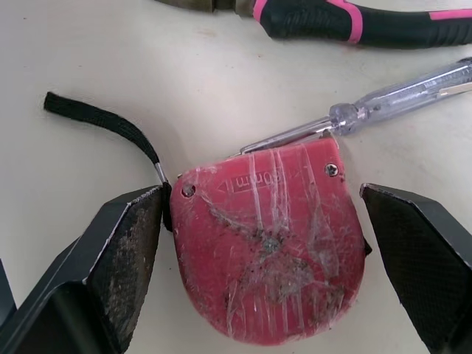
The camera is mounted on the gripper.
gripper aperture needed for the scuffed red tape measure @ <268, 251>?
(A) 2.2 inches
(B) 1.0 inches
(A) 2.2 inches
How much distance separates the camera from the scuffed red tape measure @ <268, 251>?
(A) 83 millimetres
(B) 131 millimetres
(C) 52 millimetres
(A) 83 millimetres
